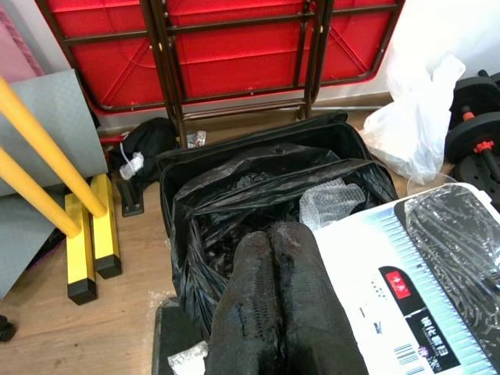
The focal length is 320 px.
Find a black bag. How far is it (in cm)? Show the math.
Position in the image: (224, 191)
Endpoints: (171, 254), (348, 125)
Span in the image = sqrt((348 - 171)^2 + (254 - 125)^2) = 219 px
Actual span: about 50.1 cm
Depth = focal length * actual span / span in the image = 320 * 50.1 / 219 = 73.2 cm
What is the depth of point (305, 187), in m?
0.669
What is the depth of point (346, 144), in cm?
77.5
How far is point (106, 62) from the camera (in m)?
0.809
